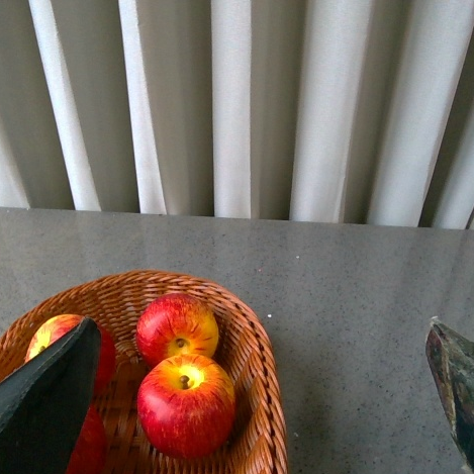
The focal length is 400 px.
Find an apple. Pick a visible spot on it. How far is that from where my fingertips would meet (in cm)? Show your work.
Where the fingertips would meet: pixel (258, 333), depth ≈ 10.2 cm
Apple: pixel (186, 394), depth ≈ 27.3 cm
Ahead = object depth - fingertip depth = 27.3 - 10.2 = 17.1 cm
Right of the fingertips ≈ -3.4 cm
Down from the fingertips ≈ 7.8 cm
Distance = √(ahead² + right² + down²) = √(17.1² + (-3.4)² + 7.8²) = 19.1 cm
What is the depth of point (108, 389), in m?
0.37
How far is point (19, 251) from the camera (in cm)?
61.1
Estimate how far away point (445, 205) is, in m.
0.66
